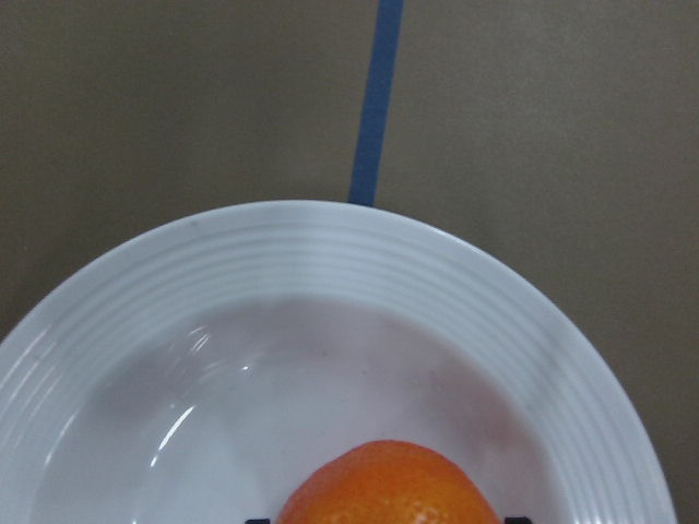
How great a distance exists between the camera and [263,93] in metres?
0.202

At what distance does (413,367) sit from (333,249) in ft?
0.158

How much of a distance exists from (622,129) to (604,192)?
0.089ft

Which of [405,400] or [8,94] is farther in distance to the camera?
[8,94]

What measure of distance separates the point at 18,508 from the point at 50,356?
46mm

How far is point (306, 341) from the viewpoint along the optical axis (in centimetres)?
17.3

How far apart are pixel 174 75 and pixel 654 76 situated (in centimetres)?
19.2

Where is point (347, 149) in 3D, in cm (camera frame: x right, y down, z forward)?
(-0.1, -4.5, 19.8)

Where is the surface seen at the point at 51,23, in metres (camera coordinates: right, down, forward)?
(-0.122, -0.099, 0.207)

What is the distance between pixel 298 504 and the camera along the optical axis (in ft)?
0.478

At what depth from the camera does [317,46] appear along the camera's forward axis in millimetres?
205

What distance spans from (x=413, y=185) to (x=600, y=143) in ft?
0.246

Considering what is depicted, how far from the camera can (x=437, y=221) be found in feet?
0.635

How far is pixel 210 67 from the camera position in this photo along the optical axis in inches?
8.01

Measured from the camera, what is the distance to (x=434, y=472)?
14.6cm

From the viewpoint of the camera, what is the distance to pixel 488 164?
197 mm

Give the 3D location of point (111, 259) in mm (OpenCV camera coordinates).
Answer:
(-72, -1, 154)

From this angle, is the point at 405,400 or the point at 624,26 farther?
the point at 624,26

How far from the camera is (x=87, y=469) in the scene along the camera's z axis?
16.2 cm

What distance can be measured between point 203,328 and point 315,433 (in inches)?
2.10
